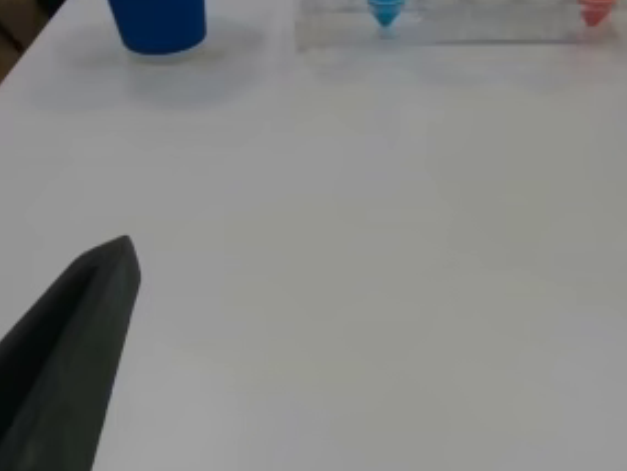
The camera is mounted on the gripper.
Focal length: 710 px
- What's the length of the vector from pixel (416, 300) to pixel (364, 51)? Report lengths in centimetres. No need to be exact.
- I get 25 cm.
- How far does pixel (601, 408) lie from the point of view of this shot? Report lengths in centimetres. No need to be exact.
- Looks like 26 cm.
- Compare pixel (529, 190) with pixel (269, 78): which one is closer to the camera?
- Looks like pixel (529, 190).
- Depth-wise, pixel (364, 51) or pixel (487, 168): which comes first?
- Pixel (487, 168) is closer.
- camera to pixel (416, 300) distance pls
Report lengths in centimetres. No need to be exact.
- Roughly 32 cm from the viewpoint.
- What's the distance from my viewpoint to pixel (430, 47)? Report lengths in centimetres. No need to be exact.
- Somewhere near 51 cm.
